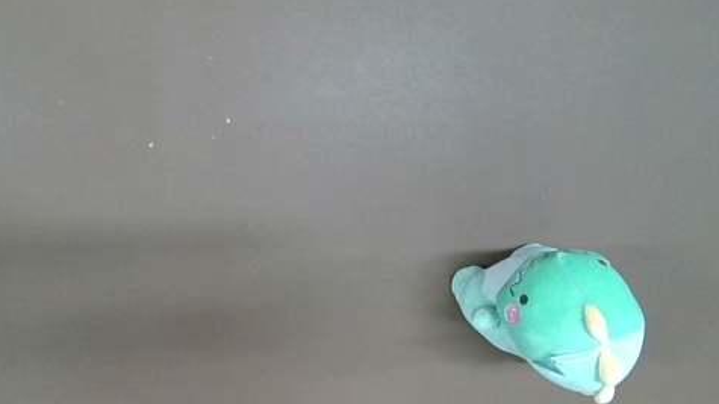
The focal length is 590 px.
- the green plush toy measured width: 0.096 m
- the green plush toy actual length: 0.145 m
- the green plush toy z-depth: 0.438 m
